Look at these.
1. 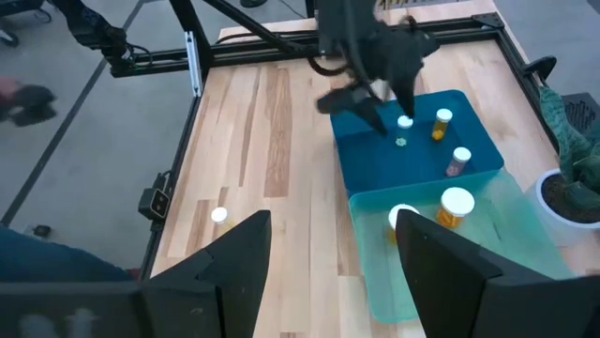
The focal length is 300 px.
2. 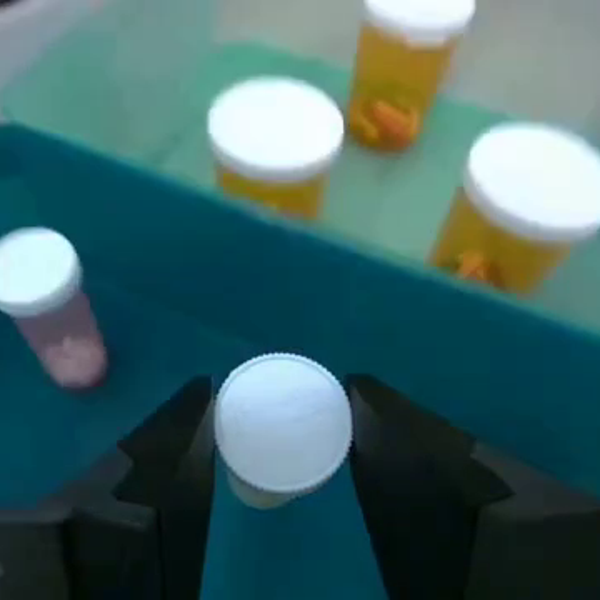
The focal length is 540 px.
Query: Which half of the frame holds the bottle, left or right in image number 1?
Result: Right
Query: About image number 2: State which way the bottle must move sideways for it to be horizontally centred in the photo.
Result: Right
